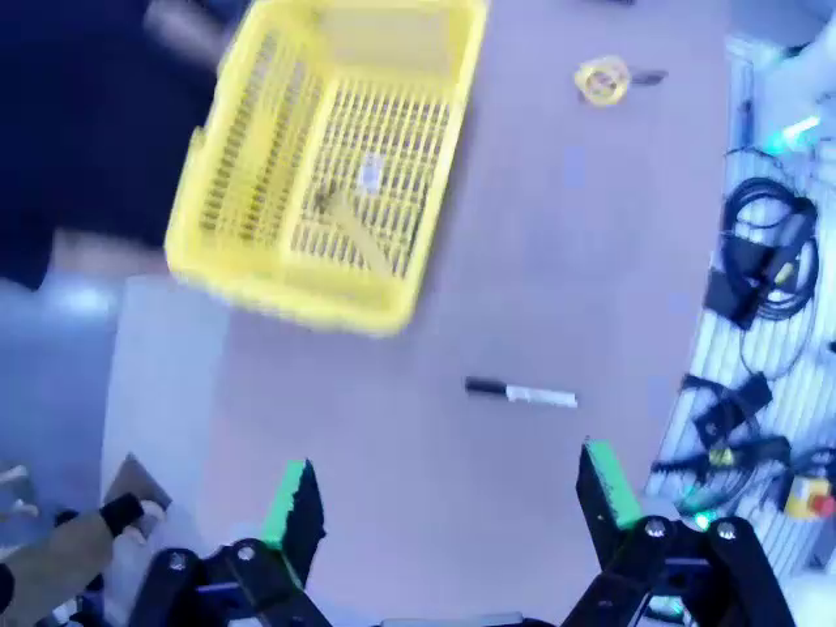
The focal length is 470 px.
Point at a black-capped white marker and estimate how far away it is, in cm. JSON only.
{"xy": [474, 384], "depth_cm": 57.6}
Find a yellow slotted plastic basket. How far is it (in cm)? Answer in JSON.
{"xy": [320, 157], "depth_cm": 59.0}
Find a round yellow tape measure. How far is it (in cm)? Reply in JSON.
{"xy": [602, 79], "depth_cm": 52.8}
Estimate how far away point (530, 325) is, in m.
0.57
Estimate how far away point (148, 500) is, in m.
1.64
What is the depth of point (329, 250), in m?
0.59
